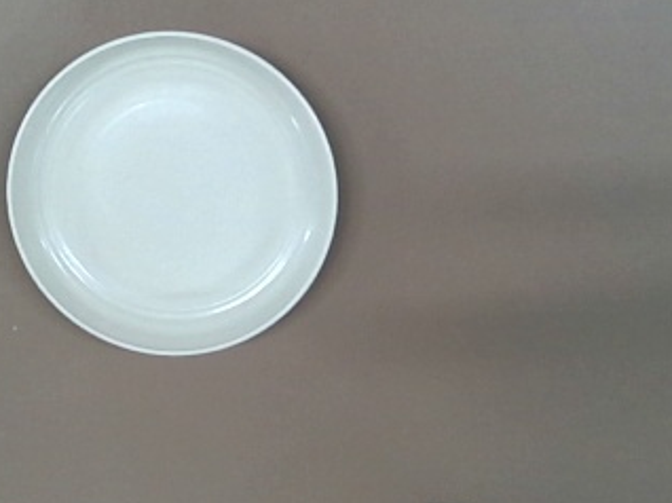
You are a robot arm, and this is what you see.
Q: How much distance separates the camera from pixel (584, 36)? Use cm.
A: 50.6 cm.
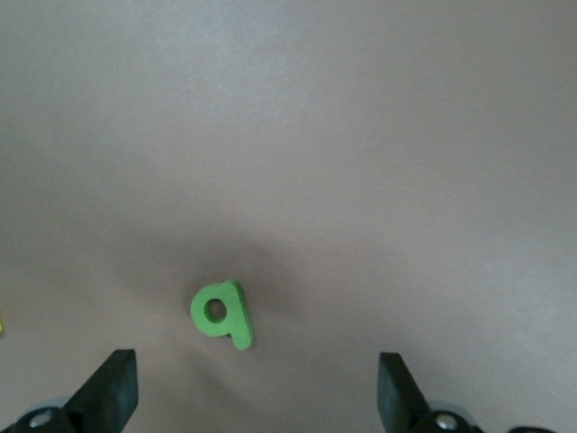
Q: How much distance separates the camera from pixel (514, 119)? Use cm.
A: 19.3 cm.
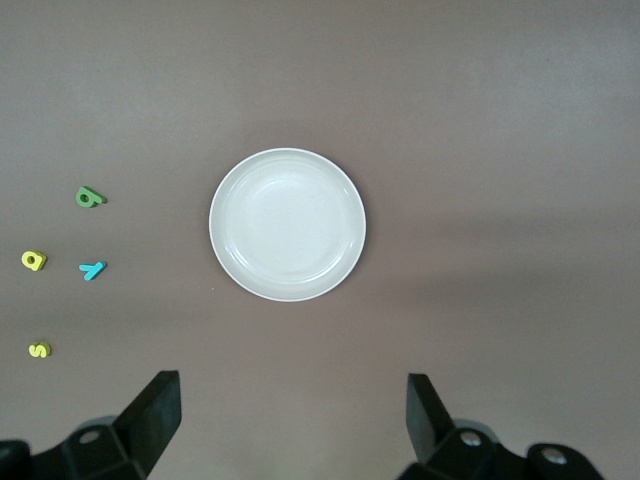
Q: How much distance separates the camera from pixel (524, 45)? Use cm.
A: 45.9 cm.
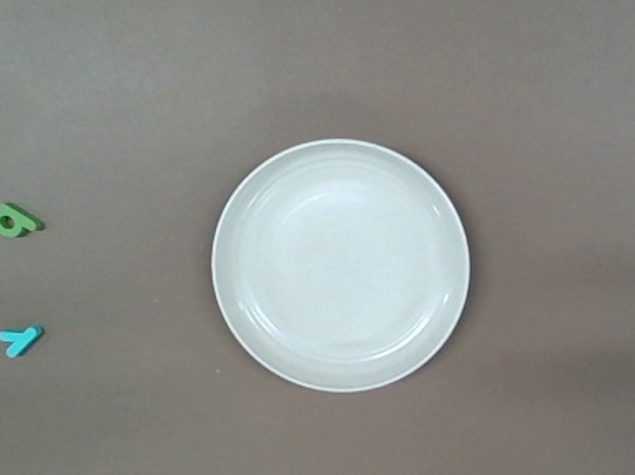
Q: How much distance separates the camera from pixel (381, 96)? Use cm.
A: 49.4 cm.
